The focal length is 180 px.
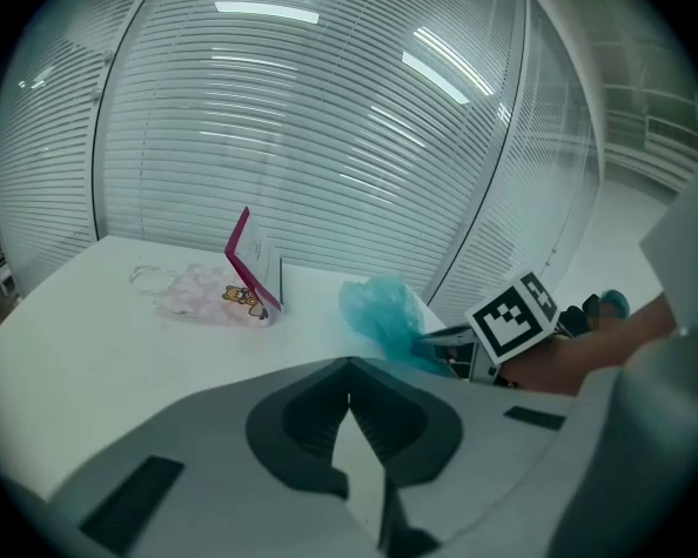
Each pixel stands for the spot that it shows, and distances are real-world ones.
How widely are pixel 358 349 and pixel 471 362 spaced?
14.5 centimetres

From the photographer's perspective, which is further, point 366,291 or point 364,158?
point 364,158

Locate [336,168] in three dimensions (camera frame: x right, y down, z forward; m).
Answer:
(-0.027, -0.239, 0.343)

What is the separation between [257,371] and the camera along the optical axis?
16.3cm

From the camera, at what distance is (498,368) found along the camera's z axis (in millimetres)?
145

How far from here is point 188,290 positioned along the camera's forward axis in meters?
0.201

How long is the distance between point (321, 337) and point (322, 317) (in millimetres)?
42

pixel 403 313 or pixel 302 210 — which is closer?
pixel 403 313

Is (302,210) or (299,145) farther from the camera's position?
(302,210)

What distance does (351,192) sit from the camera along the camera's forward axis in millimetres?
379

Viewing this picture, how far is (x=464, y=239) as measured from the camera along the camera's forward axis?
0.516 metres

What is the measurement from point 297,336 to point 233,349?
0.082 meters

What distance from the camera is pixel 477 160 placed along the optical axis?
15.79 inches

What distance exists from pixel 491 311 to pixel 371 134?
1.307 feet

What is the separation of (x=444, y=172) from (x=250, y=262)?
514 millimetres

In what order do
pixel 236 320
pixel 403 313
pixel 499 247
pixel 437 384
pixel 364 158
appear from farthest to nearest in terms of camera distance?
1. pixel 499 247
2. pixel 364 158
3. pixel 403 313
4. pixel 236 320
5. pixel 437 384

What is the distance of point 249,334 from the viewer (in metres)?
0.199

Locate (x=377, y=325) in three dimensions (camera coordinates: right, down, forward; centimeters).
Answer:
(4.3, 7.1, 25.9)

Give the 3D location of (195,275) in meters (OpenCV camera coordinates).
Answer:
(-0.247, -0.004, 0.233)

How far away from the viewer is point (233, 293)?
9.36 inches

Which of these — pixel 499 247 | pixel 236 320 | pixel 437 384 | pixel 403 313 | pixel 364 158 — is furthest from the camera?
pixel 499 247

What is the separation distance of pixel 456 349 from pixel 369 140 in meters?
0.423

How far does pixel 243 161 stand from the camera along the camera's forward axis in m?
0.284
